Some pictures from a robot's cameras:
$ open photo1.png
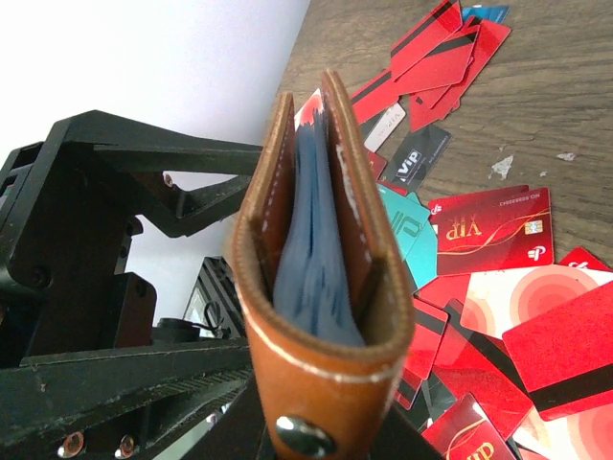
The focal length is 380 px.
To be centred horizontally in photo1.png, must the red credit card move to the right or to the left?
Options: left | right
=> left
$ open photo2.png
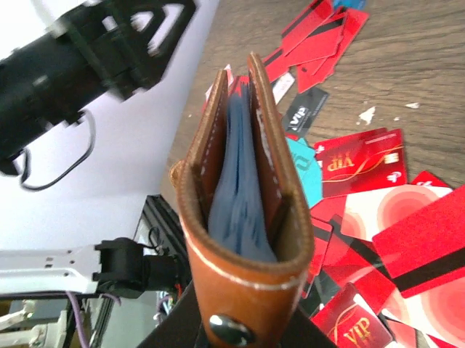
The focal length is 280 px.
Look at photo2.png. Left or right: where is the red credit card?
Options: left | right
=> right
